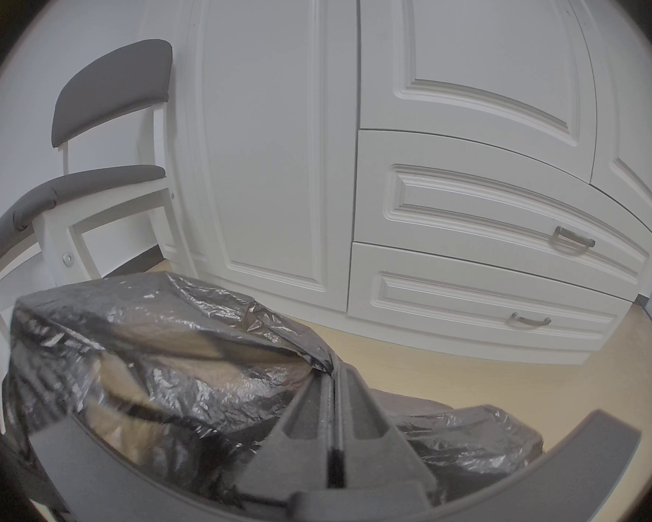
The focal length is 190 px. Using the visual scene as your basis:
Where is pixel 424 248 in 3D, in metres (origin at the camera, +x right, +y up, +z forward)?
(0.162, 0.021, 0.292)

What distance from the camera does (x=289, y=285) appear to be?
1.467 ft

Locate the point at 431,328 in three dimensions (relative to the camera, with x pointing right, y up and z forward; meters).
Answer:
(0.225, -0.143, 0.358)

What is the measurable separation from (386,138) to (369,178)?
64 mm

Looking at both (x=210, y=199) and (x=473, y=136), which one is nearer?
(x=473, y=136)

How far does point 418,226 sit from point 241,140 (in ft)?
1.177

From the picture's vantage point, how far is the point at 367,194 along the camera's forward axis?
28.8 cm

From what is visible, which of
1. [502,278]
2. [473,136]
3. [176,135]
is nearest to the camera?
[473,136]

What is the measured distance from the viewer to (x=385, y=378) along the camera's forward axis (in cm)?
36.1

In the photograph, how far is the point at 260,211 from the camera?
377 mm

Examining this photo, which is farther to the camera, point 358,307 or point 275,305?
point 275,305

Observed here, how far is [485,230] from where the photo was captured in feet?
0.784

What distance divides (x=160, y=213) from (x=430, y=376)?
942 millimetres

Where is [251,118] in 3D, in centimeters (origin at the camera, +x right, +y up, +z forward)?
(-13.6, 25.9, 28.7)

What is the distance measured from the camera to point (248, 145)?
316 millimetres

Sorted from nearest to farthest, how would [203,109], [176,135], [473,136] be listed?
1. [473,136]
2. [203,109]
3. [176,135]

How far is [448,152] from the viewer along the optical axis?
0.213m

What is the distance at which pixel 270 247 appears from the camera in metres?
0.415

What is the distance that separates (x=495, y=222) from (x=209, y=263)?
69.8 centimetres

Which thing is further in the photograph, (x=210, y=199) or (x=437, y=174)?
(x=210, y=199)

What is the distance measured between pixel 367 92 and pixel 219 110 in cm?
29.4

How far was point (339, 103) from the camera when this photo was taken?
0.234 m

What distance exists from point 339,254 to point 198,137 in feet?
1.373
